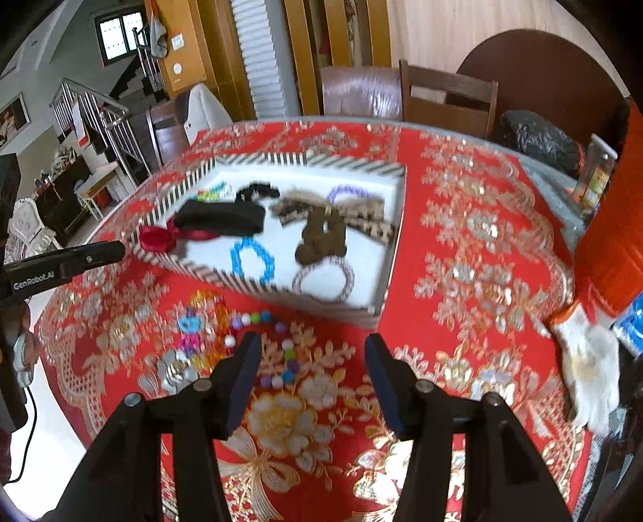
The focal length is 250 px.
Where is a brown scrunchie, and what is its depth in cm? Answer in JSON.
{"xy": [320, 243], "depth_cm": 22.7}
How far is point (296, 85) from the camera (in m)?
1.023
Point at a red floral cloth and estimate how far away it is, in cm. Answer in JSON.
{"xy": [478, 274], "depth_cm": 21.5}
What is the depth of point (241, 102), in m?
1.020
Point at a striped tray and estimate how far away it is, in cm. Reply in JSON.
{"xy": [367, 316], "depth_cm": 17.6}
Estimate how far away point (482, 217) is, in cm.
26.5
